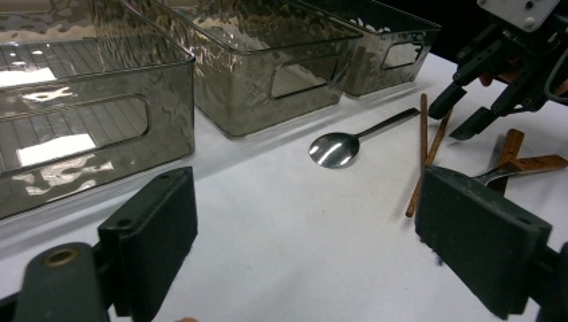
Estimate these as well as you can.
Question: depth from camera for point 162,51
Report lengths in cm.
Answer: 21.4

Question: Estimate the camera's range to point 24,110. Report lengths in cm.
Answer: 13.4

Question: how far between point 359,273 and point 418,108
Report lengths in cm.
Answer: 26.0

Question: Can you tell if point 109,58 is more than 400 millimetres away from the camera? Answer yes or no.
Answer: no

